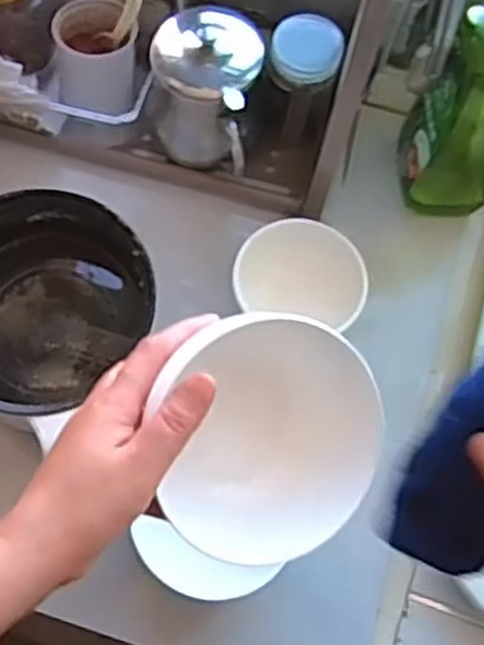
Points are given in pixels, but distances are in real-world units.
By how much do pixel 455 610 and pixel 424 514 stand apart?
0.324m

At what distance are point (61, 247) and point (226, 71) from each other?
20.3cm

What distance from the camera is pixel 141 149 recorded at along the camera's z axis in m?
0.796

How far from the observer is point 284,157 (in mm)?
789

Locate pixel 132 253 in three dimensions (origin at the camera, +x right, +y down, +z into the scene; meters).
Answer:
(-0.083, -0.052, 0.599)

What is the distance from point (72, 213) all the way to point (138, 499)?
30.8 cm

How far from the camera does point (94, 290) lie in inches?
26.15

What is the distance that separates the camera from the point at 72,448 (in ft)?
1.241

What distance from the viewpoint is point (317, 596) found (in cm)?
69.6

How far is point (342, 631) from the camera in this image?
0.680 meters

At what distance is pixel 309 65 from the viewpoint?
0.695 meters

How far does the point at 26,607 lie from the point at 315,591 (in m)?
0.398

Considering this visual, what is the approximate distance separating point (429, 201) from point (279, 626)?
0.406 m

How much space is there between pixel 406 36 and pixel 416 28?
14 millimetres

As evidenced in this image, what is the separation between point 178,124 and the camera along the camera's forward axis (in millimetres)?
734

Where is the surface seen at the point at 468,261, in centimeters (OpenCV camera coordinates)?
(22.0, -6.0, 82.3)

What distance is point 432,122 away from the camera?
0.696 m

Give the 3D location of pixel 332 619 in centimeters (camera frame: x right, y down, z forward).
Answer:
(7.4, 24.9, 68.7)
